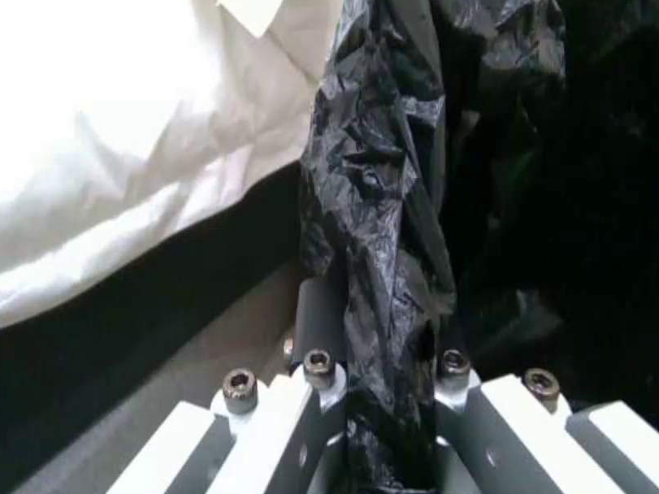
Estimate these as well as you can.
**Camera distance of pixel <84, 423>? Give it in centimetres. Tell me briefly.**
In camera coordinates, pixel <84, 423> has a depth of 37.8 centimetres.

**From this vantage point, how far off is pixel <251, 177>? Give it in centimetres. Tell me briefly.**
From where the picture was taken, pixel <251, 177> is about 45.2 centimetres away.

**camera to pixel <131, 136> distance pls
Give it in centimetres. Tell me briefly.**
The distance between the lens and pixel <131, 136> is 32.0 centimetres.

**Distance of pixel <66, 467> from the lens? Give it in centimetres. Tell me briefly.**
Measured from the camera, pixel <66, 467> is 36.4 centimetres away.

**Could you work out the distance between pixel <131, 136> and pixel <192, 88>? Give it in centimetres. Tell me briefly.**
Between pixel <131, 136> and pixel <192, 88>, the distance is 6.5 centimetres.

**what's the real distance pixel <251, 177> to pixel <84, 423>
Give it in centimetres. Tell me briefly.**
The vector from pixel <251, 177> to pixel <84, 423> has a length of 25.1 centimetres.

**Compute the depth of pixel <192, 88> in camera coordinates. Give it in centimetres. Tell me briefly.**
Pixel <192, 88> appears at a camera distance of 35.7 centimetres.

